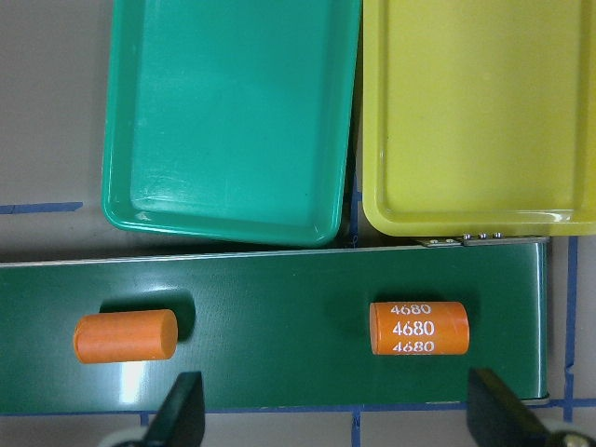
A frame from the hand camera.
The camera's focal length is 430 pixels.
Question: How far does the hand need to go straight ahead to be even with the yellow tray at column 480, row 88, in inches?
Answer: 12.5 inches

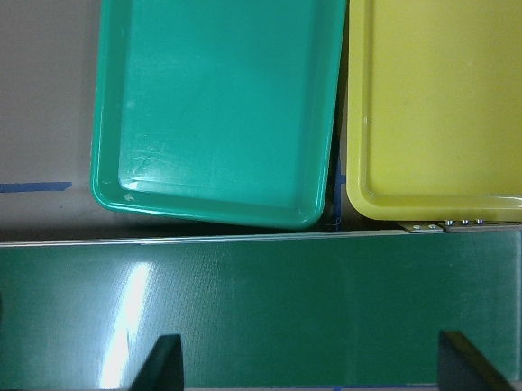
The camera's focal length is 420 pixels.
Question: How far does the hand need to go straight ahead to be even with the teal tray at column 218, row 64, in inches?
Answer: 12.5 inches

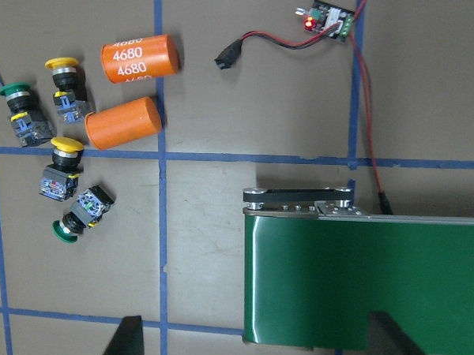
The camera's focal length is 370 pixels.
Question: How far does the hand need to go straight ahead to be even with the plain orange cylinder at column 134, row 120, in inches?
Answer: 11.3 inches

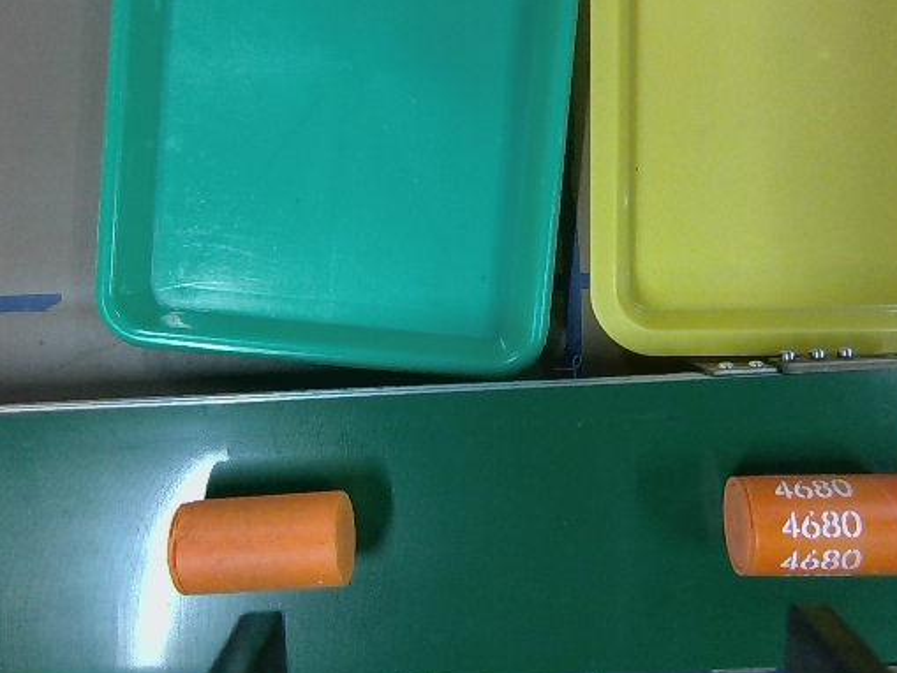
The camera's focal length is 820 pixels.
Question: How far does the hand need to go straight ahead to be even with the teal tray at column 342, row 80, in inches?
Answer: 12.8 inches

